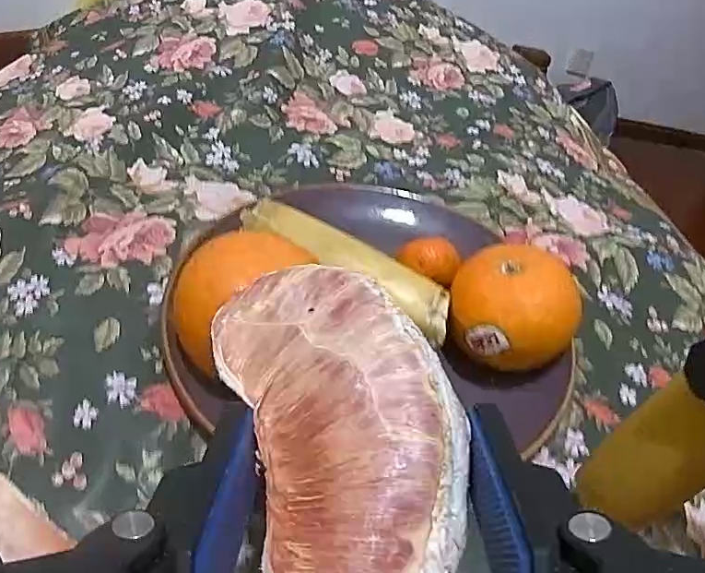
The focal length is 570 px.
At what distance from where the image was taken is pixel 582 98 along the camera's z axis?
1.426 metres

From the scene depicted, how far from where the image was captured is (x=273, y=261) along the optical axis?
0.715ft

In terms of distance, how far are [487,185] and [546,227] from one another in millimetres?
52

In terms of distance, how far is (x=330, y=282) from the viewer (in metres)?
0.131

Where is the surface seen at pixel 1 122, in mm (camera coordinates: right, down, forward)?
(-306, -141, 410)

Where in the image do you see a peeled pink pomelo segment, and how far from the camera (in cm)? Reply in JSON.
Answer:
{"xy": [364, 493], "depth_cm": 10.0}

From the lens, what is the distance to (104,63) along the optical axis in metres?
0.466

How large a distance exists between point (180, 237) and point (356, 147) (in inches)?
7.42

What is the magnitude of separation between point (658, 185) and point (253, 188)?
1775 mm

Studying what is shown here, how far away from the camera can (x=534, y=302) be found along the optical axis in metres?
0.236

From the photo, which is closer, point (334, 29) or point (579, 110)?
point (334, 29)

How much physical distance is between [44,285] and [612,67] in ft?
6.301

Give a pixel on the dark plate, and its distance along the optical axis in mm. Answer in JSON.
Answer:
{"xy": [537, 410], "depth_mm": 236}

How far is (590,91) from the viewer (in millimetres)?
1435

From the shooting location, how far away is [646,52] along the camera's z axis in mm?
1656

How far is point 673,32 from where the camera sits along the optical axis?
1.600 meters

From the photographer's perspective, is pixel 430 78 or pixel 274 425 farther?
pixel 430 78

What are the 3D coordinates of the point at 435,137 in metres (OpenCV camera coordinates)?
(0.070, -0.125, 0.464)

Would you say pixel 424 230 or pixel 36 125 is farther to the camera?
pixel 36 125

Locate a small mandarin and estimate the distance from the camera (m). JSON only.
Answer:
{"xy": [427, 259], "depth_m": 0.274}
